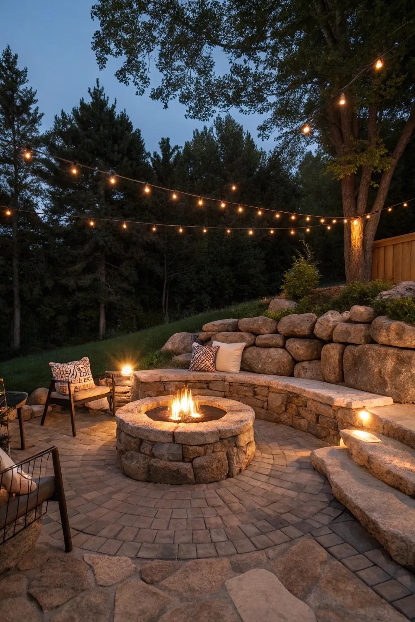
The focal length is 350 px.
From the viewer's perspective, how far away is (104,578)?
77.7 inches

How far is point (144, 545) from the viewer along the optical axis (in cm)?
228

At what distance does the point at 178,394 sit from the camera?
416cm

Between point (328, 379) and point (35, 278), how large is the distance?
12.3 m

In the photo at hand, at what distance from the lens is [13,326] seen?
1377 cm

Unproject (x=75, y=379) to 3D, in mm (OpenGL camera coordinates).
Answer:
(-1874, -979, -4926)

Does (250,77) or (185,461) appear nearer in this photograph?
(185,461)

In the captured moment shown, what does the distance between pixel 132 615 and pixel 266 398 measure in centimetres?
356

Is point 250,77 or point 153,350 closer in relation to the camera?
point 153,350

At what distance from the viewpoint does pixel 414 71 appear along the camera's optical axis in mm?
7711

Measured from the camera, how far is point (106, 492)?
9.98 ft

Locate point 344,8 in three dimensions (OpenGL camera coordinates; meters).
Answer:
(2.96, 6.53, -7.46)

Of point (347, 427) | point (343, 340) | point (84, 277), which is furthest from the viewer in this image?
point (84, 277)

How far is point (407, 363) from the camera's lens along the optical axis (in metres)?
3.99

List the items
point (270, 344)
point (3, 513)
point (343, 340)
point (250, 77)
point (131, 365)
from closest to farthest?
point (3, 513) → point (343, 340) → point (270, 344) → point (131, 365) → point (250, 77)

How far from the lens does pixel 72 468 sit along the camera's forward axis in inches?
139

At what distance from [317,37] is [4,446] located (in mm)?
11020

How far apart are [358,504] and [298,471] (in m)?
0.94

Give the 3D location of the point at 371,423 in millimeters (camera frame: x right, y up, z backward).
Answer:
(1755, -1201, -3691)

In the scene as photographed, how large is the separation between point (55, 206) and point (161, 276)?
195 inches

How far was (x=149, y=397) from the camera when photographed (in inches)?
177

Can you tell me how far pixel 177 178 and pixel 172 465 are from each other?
13.5 meters

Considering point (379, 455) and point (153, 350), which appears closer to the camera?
point (379, 455)
